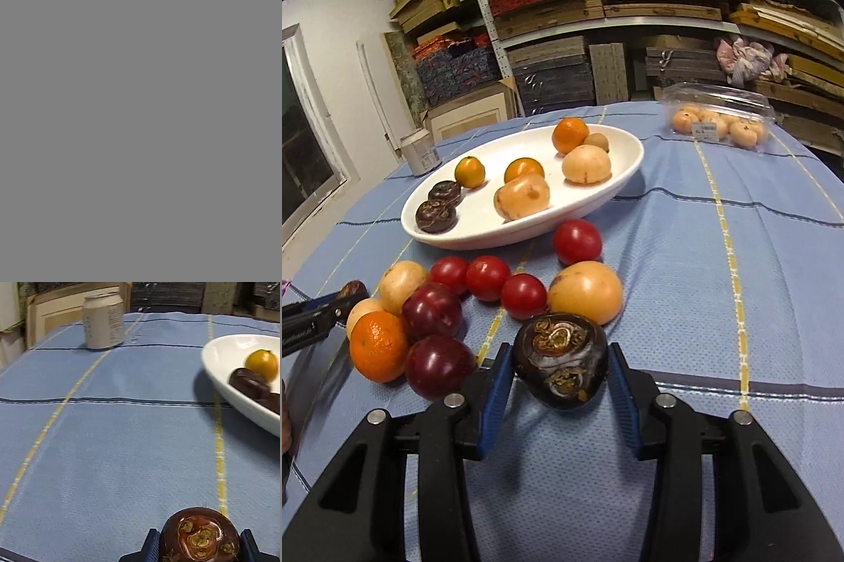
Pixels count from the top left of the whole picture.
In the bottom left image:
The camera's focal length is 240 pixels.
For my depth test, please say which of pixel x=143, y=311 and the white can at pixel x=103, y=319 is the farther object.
pixel x=143, y=311
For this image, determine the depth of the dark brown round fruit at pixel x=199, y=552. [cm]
9.2 centimeters
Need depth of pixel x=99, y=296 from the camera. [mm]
328 millimeters
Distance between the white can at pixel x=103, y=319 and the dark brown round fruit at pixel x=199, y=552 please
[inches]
13.3 inches
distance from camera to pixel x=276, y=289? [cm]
99.1 centimeters
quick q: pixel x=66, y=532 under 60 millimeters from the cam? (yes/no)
no
